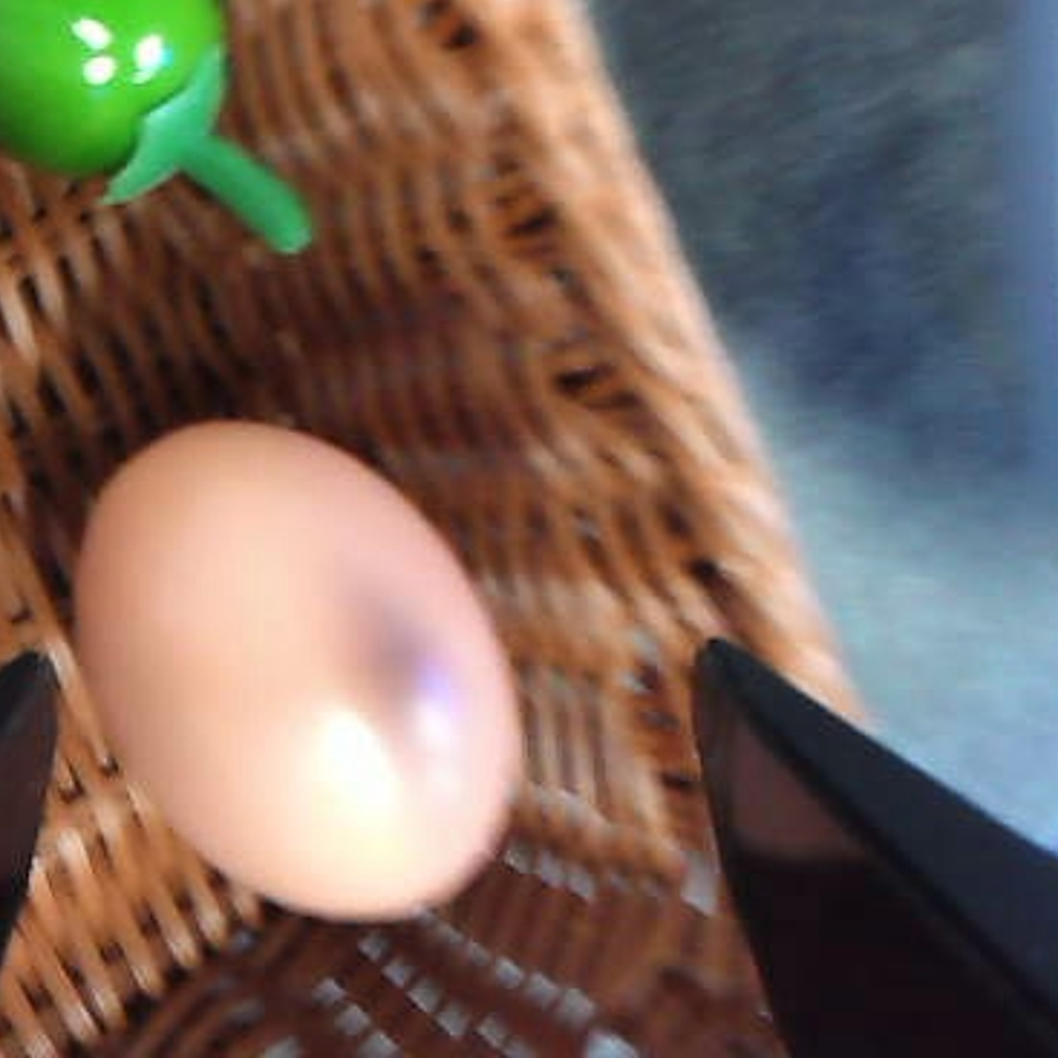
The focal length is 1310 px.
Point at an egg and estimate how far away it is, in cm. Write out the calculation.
Location: (295, 670)
Opposite edges: (108, 482), (483, 857)
Apparent span = √((483 - 108)² + (857 - 482)²) = 530 px
Physical span ≈ 6.1 cm
Depth = focal length · physical span / apparent span = 1310 · 6.1 / 530 = 15.1 cm
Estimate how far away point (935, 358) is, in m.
0.249
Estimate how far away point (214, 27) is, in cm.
14.6
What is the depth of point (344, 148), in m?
0.155
